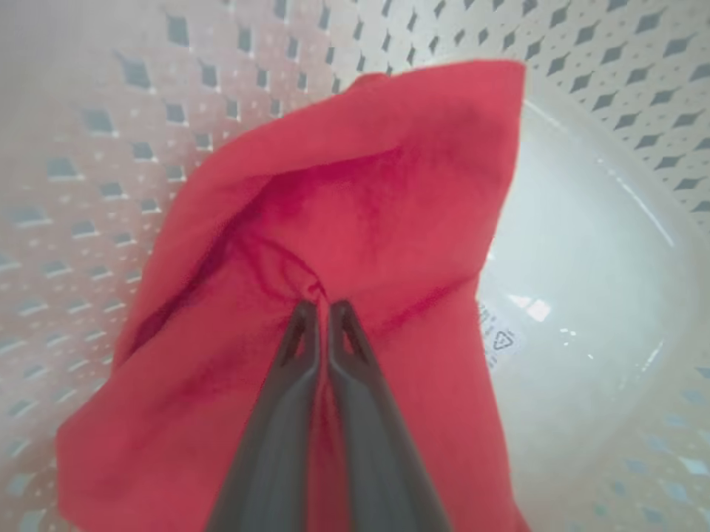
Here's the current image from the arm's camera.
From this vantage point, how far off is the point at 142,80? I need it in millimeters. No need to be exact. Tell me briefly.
Close to 98 mm.
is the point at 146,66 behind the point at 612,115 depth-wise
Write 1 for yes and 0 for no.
0
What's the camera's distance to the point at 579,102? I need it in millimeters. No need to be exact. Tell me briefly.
Maybe 162 mm.
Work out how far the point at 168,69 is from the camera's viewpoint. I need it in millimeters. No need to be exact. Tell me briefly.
Roughly 103 mm.
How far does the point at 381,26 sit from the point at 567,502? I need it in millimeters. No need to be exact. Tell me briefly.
225 mm or so.
